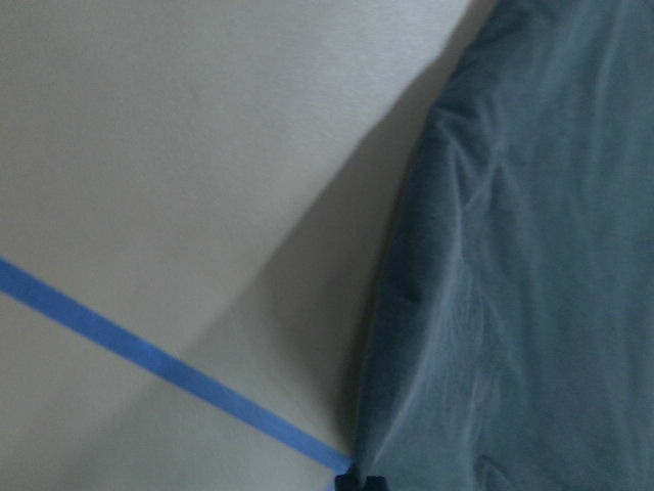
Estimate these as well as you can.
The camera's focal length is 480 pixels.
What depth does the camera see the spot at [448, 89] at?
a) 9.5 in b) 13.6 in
a
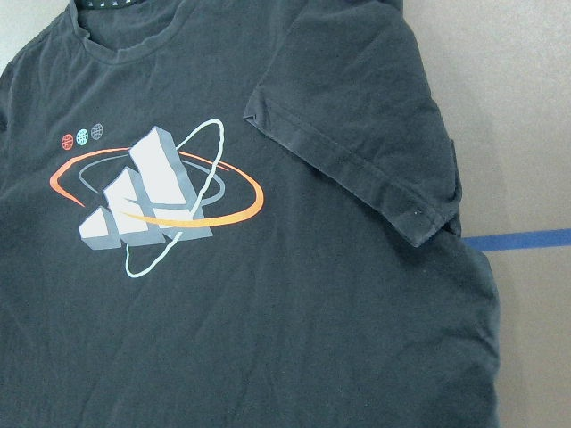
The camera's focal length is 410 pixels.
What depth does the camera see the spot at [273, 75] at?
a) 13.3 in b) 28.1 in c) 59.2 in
a
